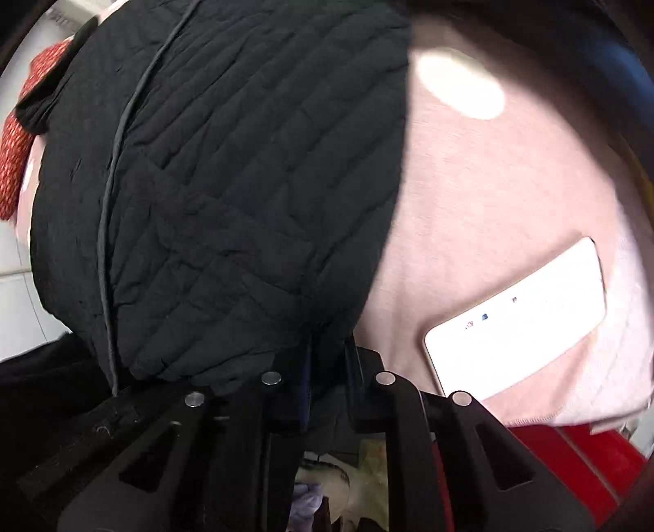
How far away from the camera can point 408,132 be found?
0.512ft

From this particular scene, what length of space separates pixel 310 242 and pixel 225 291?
0.070 m

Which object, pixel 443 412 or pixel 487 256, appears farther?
pixel 487 256

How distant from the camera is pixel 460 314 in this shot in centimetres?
15.6

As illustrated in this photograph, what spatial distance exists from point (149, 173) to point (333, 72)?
183mm

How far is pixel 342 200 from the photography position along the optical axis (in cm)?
15.5

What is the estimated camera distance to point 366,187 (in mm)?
154

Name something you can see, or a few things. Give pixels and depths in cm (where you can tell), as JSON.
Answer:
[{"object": "pink cloth", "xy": [490, 213], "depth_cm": 15.1}, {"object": "white card", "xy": [519, 307]}]

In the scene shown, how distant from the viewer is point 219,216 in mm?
169

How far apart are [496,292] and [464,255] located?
38 millimetres

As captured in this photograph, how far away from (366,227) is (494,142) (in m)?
0.129

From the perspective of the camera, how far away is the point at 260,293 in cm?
16.4

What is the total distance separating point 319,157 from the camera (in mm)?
157

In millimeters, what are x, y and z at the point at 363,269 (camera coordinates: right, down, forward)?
(24, 1, 156)

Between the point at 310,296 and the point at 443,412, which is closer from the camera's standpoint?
the point at 443,412

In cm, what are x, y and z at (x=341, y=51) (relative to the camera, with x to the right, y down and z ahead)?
(1.3, -17.5, 14.9)

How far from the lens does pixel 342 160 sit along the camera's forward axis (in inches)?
6.09
